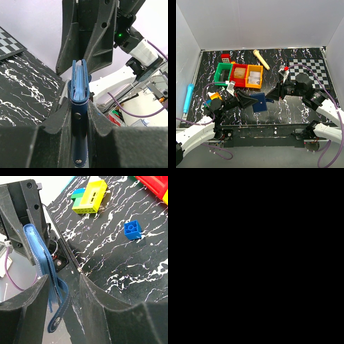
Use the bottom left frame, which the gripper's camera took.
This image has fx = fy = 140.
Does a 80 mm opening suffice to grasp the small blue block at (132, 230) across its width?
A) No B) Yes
B)
